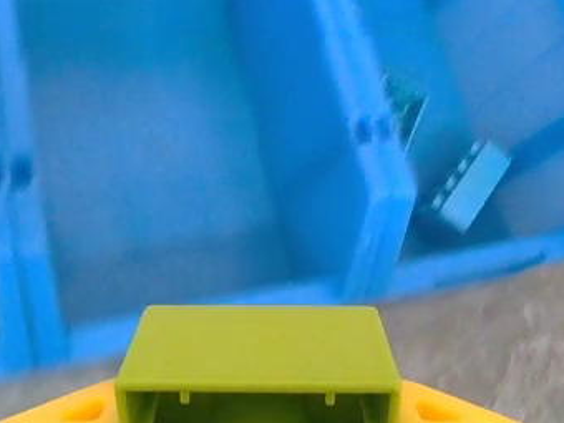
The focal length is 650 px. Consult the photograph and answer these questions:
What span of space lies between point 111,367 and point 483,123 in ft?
0.908

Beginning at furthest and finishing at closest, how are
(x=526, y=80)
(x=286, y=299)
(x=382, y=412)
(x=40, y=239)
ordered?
(x=526, y=80) → (x=286, y=299) → (x=40, y=239) → (x=382, y=412)

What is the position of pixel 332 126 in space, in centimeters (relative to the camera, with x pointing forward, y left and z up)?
(30.2, -2.3, 3.9)

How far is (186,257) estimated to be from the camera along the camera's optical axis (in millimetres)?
357

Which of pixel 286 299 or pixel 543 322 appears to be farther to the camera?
pixel 543 322

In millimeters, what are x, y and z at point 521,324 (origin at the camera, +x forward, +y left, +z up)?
(412, -147, -69)

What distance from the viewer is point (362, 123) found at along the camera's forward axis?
0.954 ft

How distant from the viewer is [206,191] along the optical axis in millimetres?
372

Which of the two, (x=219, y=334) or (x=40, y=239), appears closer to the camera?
(x=219, y=334)

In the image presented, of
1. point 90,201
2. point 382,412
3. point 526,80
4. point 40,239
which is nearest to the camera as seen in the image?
point 382,412

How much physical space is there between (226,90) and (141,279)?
0.128 meters

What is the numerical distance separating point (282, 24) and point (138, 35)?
0.103 meters

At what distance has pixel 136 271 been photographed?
0.347 meters

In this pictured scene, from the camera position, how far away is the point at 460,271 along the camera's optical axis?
0.347 m

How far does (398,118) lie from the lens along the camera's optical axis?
0.417 metres

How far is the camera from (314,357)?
7.8cm

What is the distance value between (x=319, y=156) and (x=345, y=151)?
0.089 ft

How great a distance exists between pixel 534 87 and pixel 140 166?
0.772 feet

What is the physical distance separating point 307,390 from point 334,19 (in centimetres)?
25.4

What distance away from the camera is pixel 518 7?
1.281 ft

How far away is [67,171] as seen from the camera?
35.1 cm

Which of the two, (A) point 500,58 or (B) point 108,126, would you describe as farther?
(A) point 500,58

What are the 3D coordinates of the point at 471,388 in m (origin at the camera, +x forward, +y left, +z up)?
(0.388, -0.109, -0.102)
